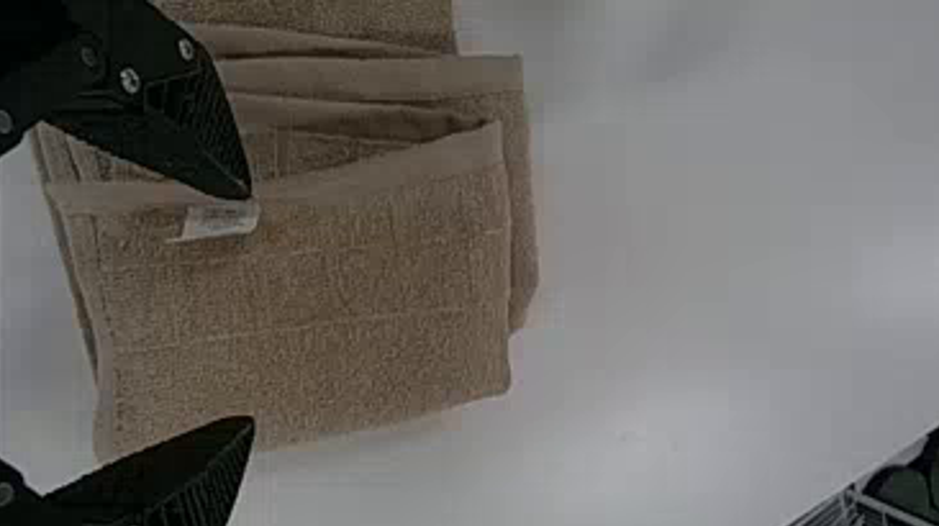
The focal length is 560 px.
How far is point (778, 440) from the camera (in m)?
0.392
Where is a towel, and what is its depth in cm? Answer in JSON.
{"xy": [332, 296], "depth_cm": 24.2}
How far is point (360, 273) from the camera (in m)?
0.244
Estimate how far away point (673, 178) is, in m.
0.331
